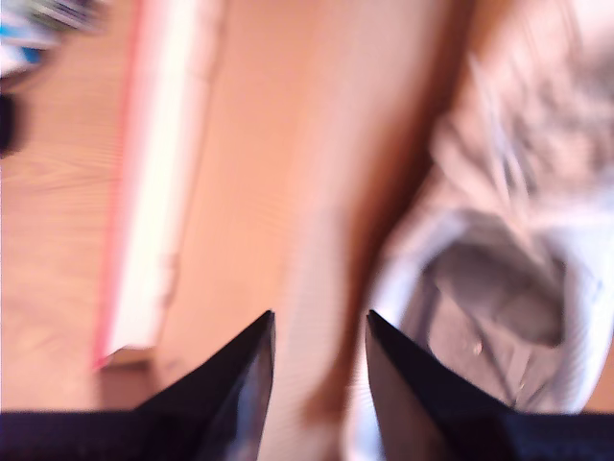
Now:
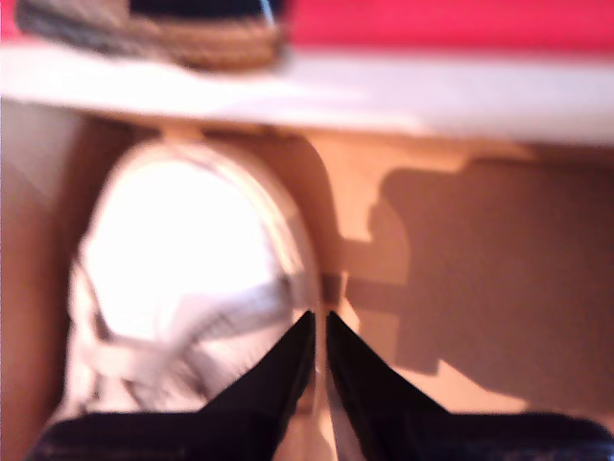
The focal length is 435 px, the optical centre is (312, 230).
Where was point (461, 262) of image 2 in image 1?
out of view
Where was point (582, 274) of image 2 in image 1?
out of view
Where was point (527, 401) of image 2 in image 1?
out of view
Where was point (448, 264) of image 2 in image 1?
out of view
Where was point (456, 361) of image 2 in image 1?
out of view
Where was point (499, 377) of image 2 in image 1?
out of view
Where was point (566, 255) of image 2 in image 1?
out of view
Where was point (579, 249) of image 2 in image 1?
out of view
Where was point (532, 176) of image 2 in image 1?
out of view
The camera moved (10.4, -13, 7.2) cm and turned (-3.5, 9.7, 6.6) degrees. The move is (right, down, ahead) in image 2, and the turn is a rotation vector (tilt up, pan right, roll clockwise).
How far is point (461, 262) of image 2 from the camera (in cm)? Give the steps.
In image 1: out of view, so can't triangulate
Estimated depth ≈ 14.7 cm
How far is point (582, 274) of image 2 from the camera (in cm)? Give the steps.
In image 1: out of view, so can't triangulate
Estimated depth ≈ 13.6 cm
